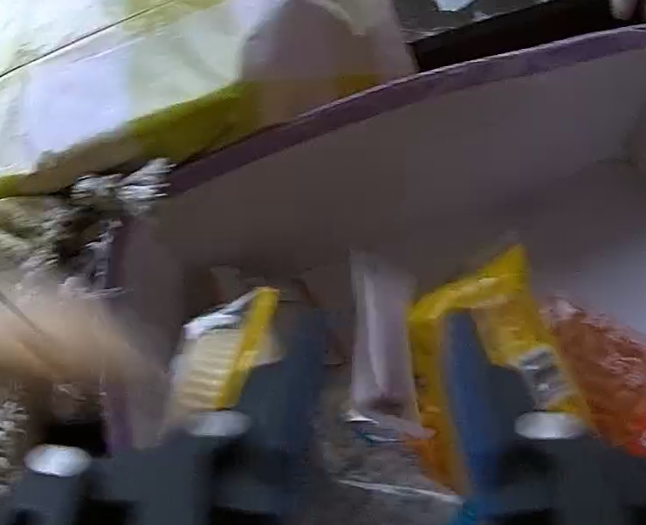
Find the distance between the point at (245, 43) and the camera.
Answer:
8.3 in
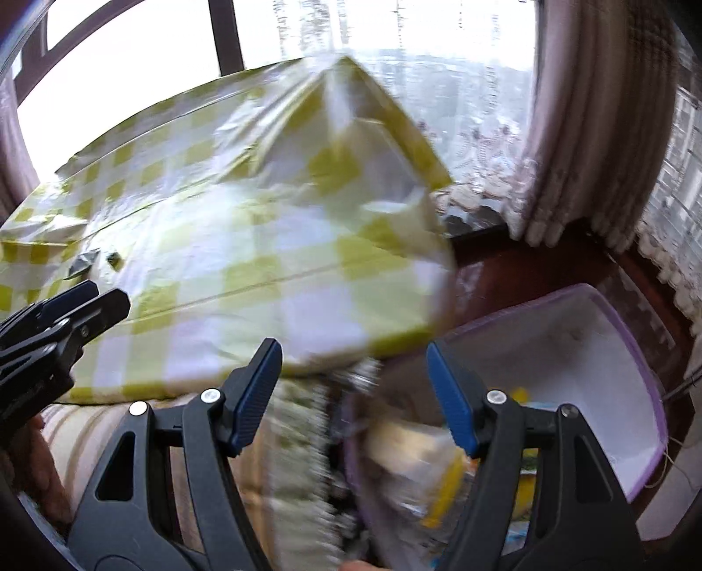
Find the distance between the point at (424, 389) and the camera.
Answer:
11.3 in
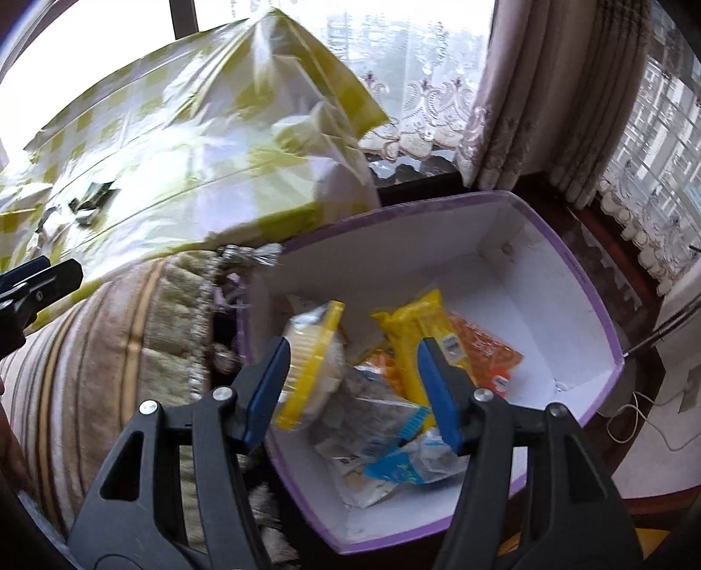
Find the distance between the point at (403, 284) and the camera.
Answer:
13.2 in
